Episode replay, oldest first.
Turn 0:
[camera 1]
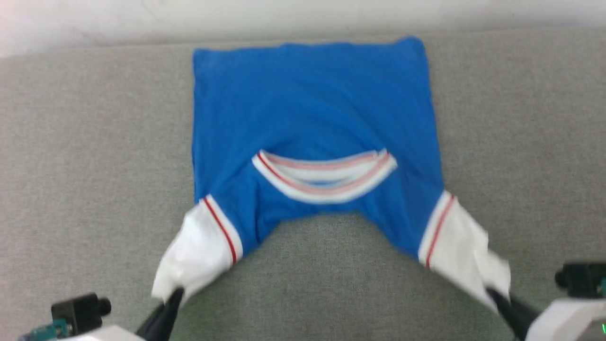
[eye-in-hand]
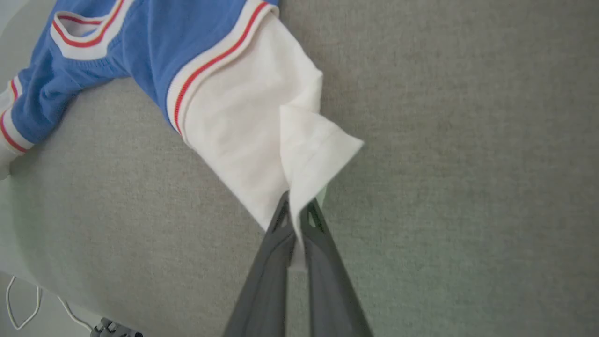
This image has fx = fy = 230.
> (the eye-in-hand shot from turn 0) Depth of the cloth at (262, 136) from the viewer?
~120 mm
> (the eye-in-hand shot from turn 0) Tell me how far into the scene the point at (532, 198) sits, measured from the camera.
~103 mm
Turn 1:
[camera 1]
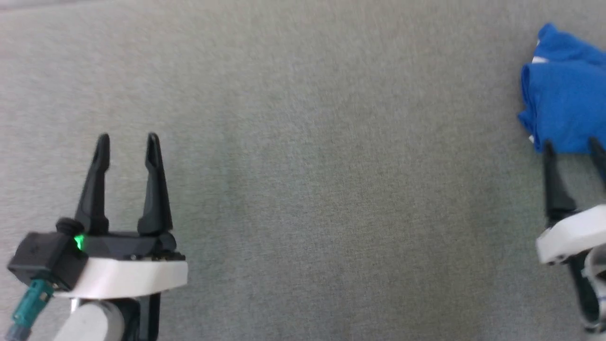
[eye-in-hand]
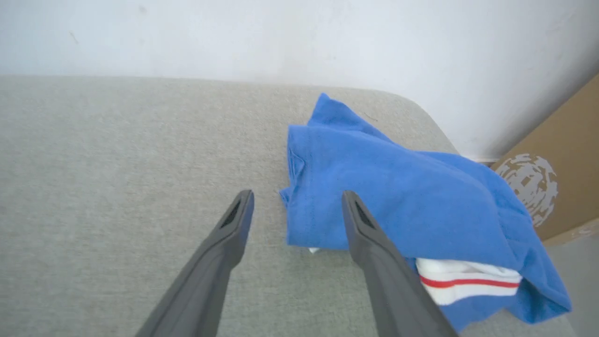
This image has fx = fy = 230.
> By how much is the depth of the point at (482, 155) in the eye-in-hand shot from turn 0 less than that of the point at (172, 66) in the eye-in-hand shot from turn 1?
305 mm
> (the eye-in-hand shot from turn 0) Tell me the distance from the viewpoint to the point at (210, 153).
~117 mm
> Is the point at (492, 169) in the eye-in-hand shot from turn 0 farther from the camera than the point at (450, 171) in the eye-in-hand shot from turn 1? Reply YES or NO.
NO
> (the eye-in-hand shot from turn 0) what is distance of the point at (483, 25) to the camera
~115 mm
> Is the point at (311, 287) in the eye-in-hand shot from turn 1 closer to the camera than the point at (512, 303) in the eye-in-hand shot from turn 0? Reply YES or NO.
NO
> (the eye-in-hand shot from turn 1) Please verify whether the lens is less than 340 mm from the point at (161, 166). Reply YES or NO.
YES
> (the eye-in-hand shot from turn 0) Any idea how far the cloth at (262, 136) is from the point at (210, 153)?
~27 mm
